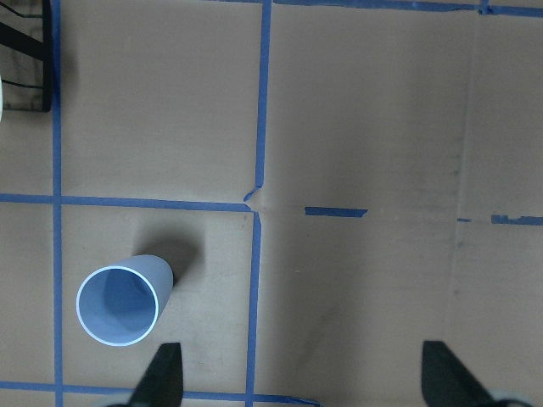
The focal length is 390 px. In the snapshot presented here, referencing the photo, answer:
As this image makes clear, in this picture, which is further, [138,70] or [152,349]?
[152,349]

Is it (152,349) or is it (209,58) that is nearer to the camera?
(209,58)

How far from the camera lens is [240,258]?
0.47 m

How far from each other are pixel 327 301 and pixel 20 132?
0.42m

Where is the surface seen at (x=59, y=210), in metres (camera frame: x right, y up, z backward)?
(-0.259, -0.009, -0.471)

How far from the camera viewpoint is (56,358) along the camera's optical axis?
49.0 cm

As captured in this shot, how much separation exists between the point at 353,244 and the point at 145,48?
1.095 ft

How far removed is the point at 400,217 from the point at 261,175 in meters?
0.17

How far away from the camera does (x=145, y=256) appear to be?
456mm

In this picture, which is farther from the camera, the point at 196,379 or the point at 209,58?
the point at 196,379

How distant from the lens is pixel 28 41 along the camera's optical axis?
41.6cm

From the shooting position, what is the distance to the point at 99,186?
46.8cm

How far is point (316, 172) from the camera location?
46.4cm

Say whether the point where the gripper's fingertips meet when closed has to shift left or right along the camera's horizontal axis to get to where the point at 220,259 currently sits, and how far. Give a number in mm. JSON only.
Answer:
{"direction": "left", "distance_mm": 78}

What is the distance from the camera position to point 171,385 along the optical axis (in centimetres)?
13.1

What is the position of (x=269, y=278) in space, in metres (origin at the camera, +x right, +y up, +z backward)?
(-0.007, -0.092, -0.477)

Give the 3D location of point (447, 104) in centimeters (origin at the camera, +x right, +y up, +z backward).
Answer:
(20.0, 11.4, -45.5)

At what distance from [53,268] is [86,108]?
198mm

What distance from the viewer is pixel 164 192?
0.47m

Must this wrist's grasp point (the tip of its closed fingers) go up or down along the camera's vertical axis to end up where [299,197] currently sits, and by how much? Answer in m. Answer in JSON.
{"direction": "up", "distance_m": 0.064}

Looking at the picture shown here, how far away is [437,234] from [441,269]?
0.04m

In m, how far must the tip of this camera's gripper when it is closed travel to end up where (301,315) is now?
0.33

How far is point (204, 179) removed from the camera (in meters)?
0.47

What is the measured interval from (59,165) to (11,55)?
13.5 centimetres

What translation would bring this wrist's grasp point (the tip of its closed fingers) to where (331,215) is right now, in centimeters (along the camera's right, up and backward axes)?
(5.5, 4.3, -30.9)
